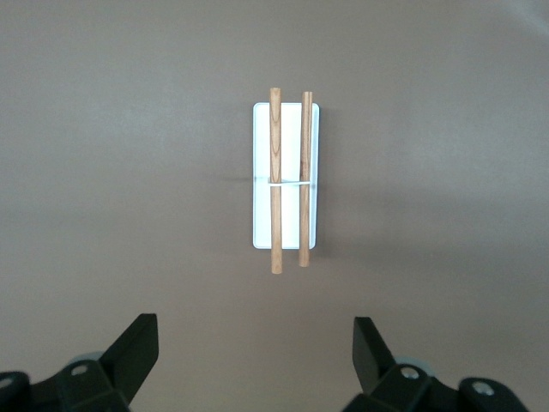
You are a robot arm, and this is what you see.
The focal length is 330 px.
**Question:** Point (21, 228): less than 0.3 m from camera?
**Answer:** no

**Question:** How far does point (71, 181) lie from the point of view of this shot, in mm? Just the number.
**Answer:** 558

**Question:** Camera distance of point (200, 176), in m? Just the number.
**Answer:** 0.557

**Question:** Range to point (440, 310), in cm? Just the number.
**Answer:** 59.2

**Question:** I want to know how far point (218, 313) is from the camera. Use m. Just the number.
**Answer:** 0.595

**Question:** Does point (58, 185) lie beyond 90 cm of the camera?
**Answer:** no

